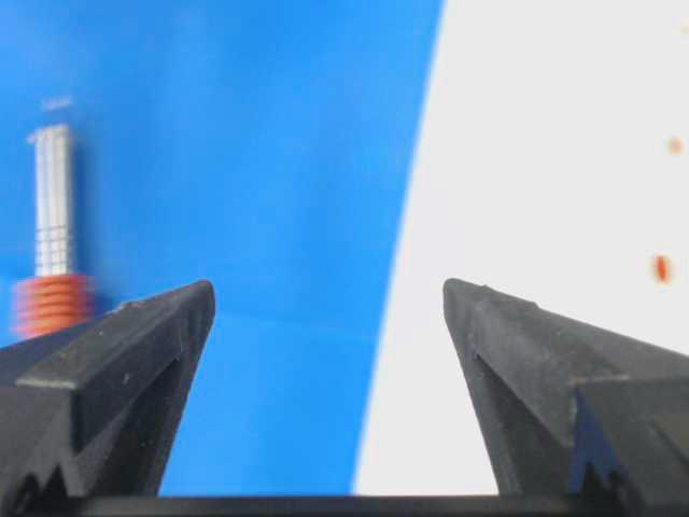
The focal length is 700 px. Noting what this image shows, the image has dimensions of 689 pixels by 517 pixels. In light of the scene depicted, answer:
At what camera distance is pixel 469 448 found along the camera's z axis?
0.30m

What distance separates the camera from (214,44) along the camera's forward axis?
352mm

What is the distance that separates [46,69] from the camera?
0.35 m

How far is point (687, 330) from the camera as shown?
30.1 cm

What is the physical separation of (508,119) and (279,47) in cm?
11.9

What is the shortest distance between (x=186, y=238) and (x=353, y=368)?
98 millimetres

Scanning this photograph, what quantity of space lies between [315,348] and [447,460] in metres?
0.07

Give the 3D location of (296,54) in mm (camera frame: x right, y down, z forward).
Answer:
(-22, -107, 351)

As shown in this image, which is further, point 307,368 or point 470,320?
point 307,368

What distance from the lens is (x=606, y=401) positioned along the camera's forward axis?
0.262 feet

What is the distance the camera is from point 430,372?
306 millimetres

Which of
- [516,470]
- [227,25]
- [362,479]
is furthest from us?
[227,25]

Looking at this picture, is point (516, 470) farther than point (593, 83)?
No

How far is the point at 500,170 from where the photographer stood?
0.33 metres

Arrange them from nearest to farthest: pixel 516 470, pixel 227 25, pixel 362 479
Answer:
1. pixel 516 470
2. pixel 362 479
3. pixel 227 25

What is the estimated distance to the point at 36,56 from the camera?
34.8cm

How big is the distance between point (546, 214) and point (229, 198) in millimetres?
148

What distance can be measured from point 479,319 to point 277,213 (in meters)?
0.21

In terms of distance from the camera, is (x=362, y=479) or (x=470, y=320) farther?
(x=362, y=479)

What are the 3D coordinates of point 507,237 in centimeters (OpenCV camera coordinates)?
(7.7, -1.4, 32.1)

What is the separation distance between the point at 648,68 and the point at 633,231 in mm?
89

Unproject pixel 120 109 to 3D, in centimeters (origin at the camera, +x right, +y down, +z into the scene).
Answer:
(-10.7, -7.8, 34.1)

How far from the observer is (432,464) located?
295 mm
